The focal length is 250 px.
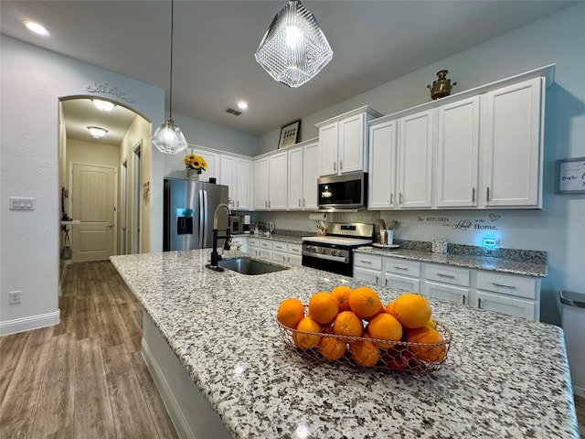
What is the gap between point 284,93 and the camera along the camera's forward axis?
3369 millimetres

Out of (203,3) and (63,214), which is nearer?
(203,3)

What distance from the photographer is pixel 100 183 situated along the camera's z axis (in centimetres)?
608

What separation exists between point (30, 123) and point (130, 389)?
9.06 feet

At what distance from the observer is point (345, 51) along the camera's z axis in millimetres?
2490

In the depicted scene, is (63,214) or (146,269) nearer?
(146,269)

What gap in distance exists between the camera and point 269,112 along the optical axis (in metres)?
4.03

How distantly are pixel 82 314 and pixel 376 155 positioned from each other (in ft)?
13.1

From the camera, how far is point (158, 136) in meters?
2.03

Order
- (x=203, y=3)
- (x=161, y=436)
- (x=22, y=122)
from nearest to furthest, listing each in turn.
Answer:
(x=161, y=436) < (x=203, y=3) < (x=22, y=122)

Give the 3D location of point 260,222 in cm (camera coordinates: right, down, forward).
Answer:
(-65, 7, 505)

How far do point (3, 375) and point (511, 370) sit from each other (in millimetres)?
3095

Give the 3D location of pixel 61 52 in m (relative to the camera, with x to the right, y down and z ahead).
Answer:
(-2.43, -1.76, 2.59)

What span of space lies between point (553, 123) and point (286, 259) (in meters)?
3.10

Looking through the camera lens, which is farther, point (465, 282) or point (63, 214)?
point (63, 214)

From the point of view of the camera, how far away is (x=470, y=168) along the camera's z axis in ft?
7.24

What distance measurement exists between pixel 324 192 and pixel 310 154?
776 millimetres

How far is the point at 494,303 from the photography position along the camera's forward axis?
1860 millimetres

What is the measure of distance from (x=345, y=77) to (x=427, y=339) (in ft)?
10.3

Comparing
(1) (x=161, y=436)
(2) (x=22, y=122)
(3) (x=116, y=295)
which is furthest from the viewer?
(3) (x=116, y=295)

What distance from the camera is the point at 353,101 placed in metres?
3.46

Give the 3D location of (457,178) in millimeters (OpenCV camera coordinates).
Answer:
(1532, -378, 2279)

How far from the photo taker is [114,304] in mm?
3332
